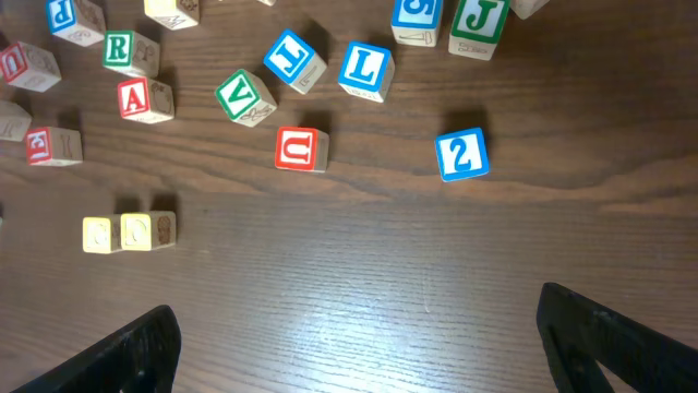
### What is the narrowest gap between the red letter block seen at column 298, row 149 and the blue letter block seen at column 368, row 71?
About 0.033 m

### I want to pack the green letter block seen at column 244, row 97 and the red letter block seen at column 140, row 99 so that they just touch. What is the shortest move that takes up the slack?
About 0.062 m

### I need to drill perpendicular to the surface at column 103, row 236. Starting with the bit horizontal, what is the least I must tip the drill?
About 88 degrees

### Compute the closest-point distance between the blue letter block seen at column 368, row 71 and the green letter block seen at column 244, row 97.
About 0.058 m

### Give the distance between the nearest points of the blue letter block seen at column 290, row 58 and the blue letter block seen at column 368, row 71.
About 0.021 m

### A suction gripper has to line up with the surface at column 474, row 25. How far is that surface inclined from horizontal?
About 0 degrees

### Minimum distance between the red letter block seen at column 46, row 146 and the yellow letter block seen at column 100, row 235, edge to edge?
About 0.060 m

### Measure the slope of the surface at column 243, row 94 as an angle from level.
About 1 degree

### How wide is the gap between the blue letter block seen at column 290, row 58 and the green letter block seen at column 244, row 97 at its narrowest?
About 0.012 m

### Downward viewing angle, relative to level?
About 76 degrees

